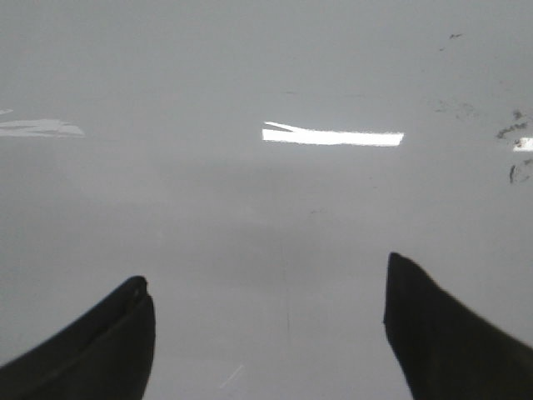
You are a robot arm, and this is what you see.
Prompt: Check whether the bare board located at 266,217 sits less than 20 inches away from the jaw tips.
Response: Yep

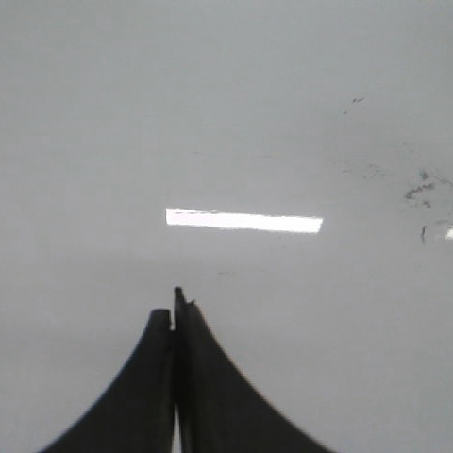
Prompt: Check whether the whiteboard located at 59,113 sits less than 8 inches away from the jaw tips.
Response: Nope

